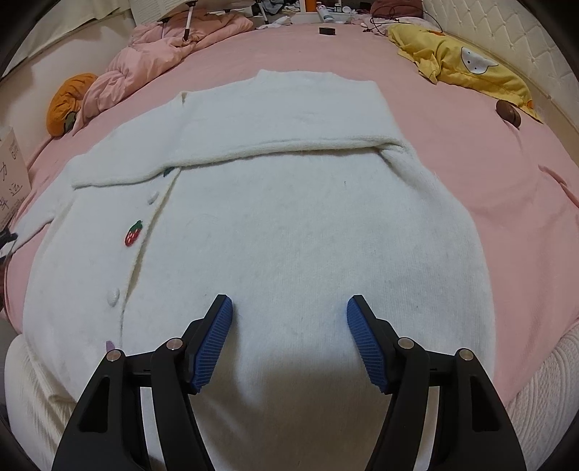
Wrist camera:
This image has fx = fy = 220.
Distance of the pink bed seen at (x=470, y=152) from the lens?
approx. 0.180 m
How much farther from the camera is point (x=345, y=151) than the white cardigan seen at (x=290, y=225)?
approx. 0.030 m
Measure point (x=408, y=165) to the pink bed seen at (x=470, y=152), straight line.
approx. 0.135 m
From where this photo was taken, how far away is point (x=211, y=425)?
approx. 0.089 m
Give the 3D distance separating point (x=383, y=82) and the white cardigan seen at (x=290, y=225).
approx. 0.340 m
Is point (x=269, y=412) farther from the camera than point (x=408, y=165)? (Y/N)
N
Figure out whether point (x=383, y=82) or point (x=321, y=358) is nearer the camera.
point (x=321, y=358)
